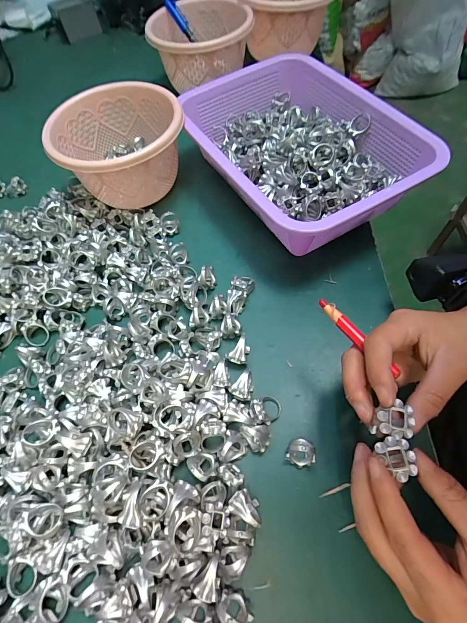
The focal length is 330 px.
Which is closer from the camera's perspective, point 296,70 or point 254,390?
point 254,390

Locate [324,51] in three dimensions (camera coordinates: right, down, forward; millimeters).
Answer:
(501, -1432, 1810)

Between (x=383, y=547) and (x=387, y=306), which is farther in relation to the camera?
(x=387, y=306)

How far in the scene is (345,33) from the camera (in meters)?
1.759

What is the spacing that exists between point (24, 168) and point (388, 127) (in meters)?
0.468

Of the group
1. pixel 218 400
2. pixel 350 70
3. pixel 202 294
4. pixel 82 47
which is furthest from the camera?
pixel 350 70

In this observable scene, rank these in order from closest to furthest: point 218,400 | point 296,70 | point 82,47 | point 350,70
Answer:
point 218,400 < point 296,70 < point 82,47 < point 350,70

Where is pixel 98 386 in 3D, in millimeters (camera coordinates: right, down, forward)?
(-113, 63, 276)

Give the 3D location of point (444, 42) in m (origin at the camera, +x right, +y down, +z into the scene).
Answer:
(1.007, -1.285, 1.567)

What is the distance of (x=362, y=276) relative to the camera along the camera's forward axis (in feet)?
1.114

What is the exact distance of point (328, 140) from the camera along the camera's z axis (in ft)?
1.202

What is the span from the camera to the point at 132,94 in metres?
0.395

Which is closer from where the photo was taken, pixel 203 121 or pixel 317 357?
pixel 317 357

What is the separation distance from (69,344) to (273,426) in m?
0.198

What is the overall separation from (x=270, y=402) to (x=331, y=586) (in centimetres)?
12.8

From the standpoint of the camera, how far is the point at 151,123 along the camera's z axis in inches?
16.45

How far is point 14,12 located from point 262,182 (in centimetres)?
73.1

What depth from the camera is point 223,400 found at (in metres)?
0.270

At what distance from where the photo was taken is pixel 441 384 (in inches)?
7.91

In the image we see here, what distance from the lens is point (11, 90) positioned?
0.567m

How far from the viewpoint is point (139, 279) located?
340 mm

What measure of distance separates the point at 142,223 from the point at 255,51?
0.406m

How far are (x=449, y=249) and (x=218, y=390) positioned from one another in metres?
1.139
